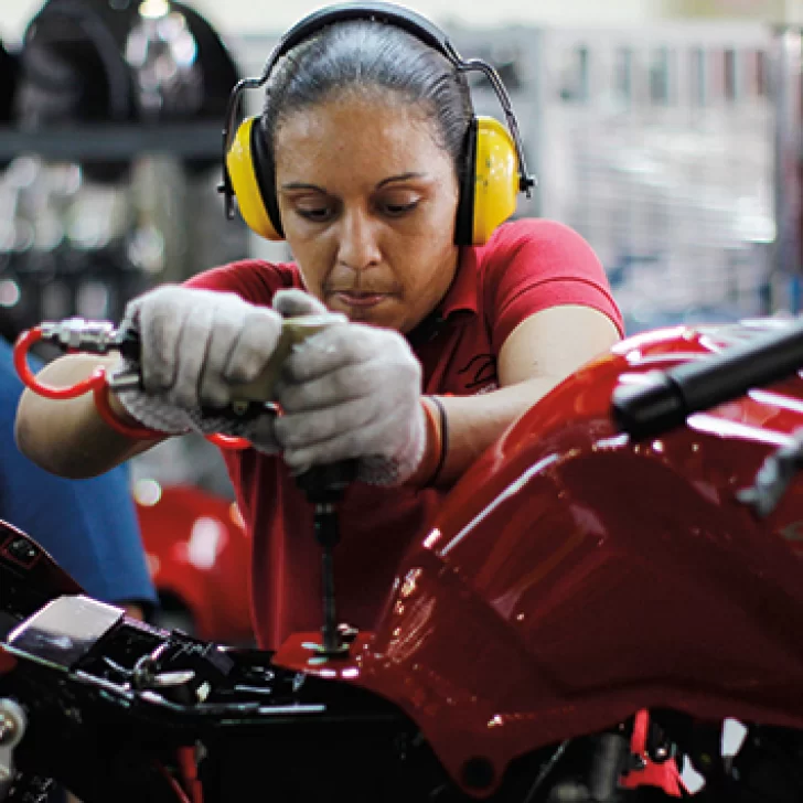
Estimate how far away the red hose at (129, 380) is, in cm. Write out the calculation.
Edge pixels: (17, 338), (248, 447)
Real span ≈ 16.6 cm
Apparent span = sqrt((248 - 17)^2 + (447 - 338)^2) = 255 px
Focal length ≈ 2360 px
Distance = focal length * real span / apparent span = 2360 * 16.6 / 255 = 153.6 cm
